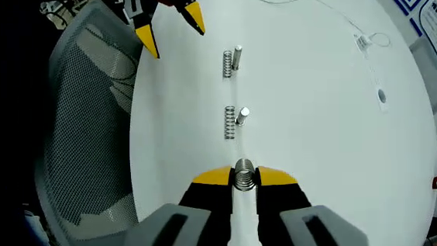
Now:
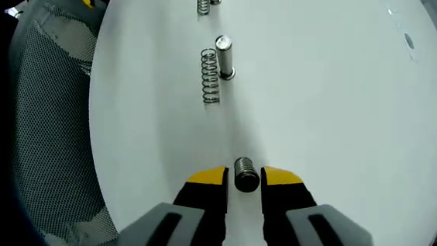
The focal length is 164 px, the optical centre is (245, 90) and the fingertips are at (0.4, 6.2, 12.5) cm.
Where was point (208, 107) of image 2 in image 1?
[226, 140]
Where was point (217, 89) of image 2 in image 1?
[233, 131]
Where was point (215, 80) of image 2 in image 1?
[233, 125]
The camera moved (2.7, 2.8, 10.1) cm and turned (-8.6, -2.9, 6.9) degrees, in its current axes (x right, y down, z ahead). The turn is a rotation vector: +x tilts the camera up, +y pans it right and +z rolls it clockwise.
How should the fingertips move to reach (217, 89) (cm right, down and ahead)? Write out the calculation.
Same point in image 1: (233, 131)
Lens distortion: small
Corrected for the turn = (233, 131) rotated by (8.6, 2.9, -6.9) degrees = (245, 106)
Disparity in x = 245 - 217 = 28 px
Pixels from centre = 245 - 245 = 0 px
Depth = (focal length * move right - pixels from centre * move ahead) / disparity = (164 * 2.7 - 0 * 10.1) / 28 = (442.8 - 0) / 28 = 442.8 / 28 = 15.8 cm
Right of the camera = (x - centre x) * depth / focal length = (217 - 245) * 15.8 / 164 = -2.7 cm
Down from the camera = (y - centre y) * depth / focal length = (89 - 90) * 15.8 / 164 = -0.1 cm
Offset = (right, down, depth) - fingertips = (-2.7, -0.1, 15.8) - (0.4, 6.2, 12.5) = (-3.1, -6.3, 3.3) cm
Between the fingers? no
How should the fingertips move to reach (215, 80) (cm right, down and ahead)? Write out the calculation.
Same point in image 1: (233, 125)
Lens distortion: small
Corrected for the turn = (233, 125) rotated by (8.6, 2.9, -6.9) degrees = (244, 101)
Disparity in x = 244 - 215 = 29 px
Pixels from centre = 244 - 245 = -1 px
Depth = (focal length * move right - pixels from centre * move ahead) / disparity = (164 * 2.7 - (-1) * 10.1) / 29 = (442.8 - (-10.1)) / 29 = 452.9 / 29 = 15.6 cm
Right of the camera = (x - centre x) * depth / focal length = (215 - 245) * 15.6 / 164 = -2.9 cm
Down from the camera = (y - centre y) * depth / focal length = (80 - 90) * 15.6 / 164 = -1.0 cm
Offset = (right, down, depth) - fingertips = (-2.9, -1.0, 15.6) - (0.4, 6.2, 12.5) = (-3.3, -7.2, 3.1) cm
Between the fingers? no
